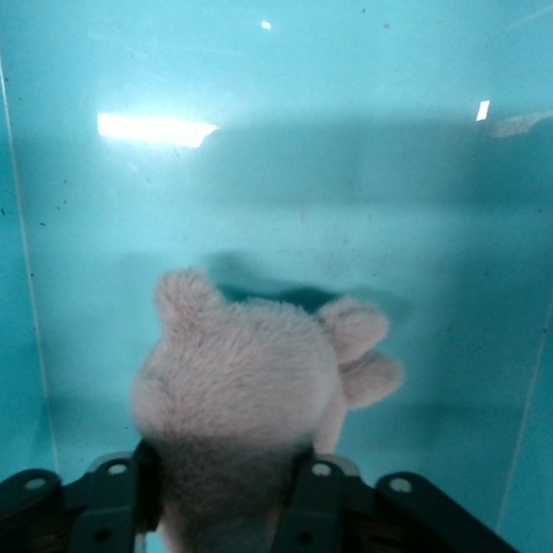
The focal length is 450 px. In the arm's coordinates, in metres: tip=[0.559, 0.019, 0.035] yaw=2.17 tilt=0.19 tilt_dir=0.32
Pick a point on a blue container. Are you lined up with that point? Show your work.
Blue container: at (414, 158)
Where the gripper would land: (230, 450)
Offset right in the image: about 0.069 m
Offset up in the image: about 0.102 m
Image right, in the arm's axes = (cos(yaw), sin(yaw)) = (cos(2.17), sin(2.17)) = (-0.564, 0.826)
Image up, in the arm's axes = (-sin(yaw), cos(yaw)) = (-0.826, -0.564)
Move = offset right * image right + offset up * image up = 0.069 * (-0.564, 0.826) + 0.102 * (-0.826, -0.564) = (-0.123, -0.001) m
Target = tip + move = (0.559, 0.019) + (-0.123, -0.001) = (0.436, 0.018) m
Length of the move = sqrt((-0.123)^2 + (-0.001)^2) = 0.123 m
Lined up (within 0.02 m)? 0.123 >= 0.02, so no
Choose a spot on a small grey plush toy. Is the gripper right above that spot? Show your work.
Small grey plush toy: at (245, 385)
Where the gripper would land: (230, 450)
Offset right in the image: about 0.008 m
Offset up in the image: about 0.040 m
Image right, in the arm's axes = (cos(yaw), sin(yaw)) = (cos(2.17), sin(2.17)) = (-0.564, 0.826)
Image up, in the arm's axes = (-sin(yaw), cos(yaw)) = (-0.826, -0.564)
Move = offset right * image right + offset up * image up = 0.008 * (-0.564, 0.826) + 0.040 * (-0.826, -0.564) = (-0.038, -0.016) m
Target = tip + move = (0.559, 0.019) + (-0.038, -0.016) = (0.521, 0.003) m
Length of the move = sqrt((-0.038)^2 + (-0.016)^2) = 0.041 m
Lined up (within 0.02 m)? 0.041 >= 0.02, so no
